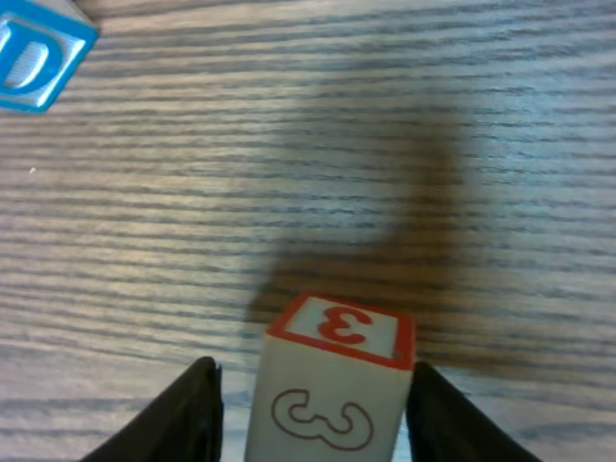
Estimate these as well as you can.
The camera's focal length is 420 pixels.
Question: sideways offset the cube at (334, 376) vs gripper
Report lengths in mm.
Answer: right by 2 mm

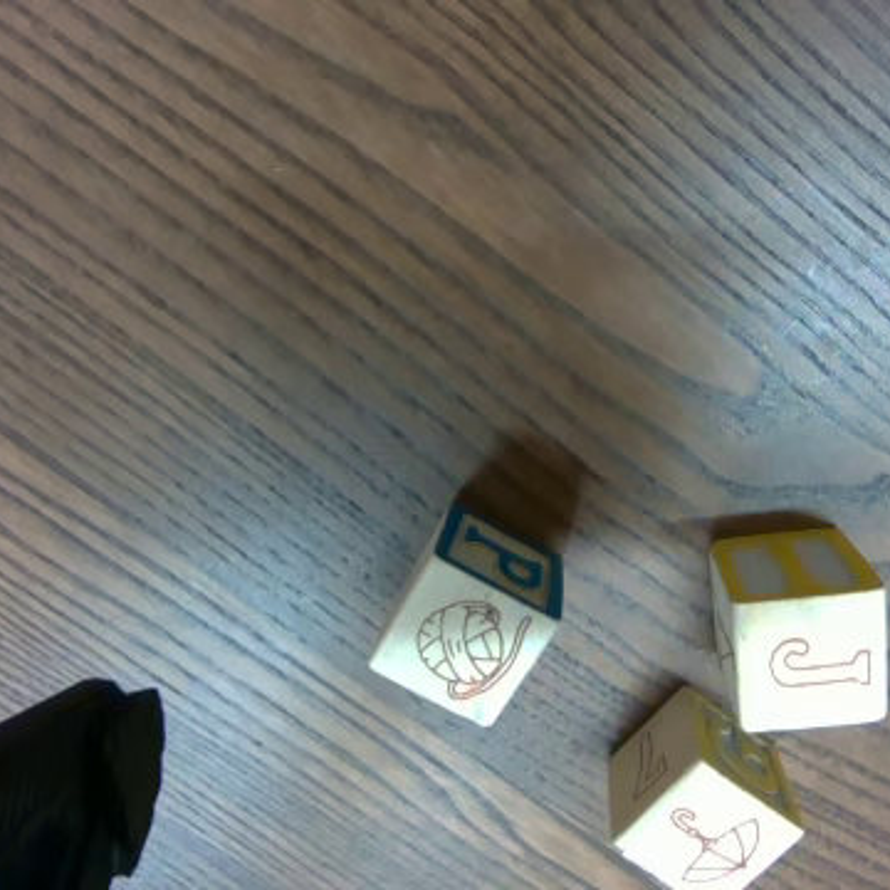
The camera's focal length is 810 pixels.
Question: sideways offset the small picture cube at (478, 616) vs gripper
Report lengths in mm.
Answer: left by 9 mm

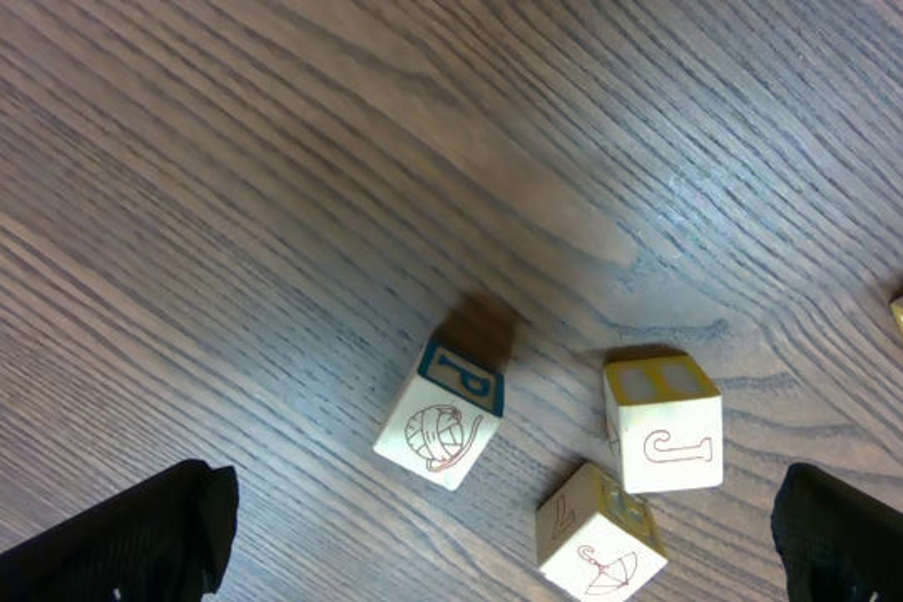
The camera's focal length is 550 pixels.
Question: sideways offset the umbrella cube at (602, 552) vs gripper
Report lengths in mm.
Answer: right by 39 mm

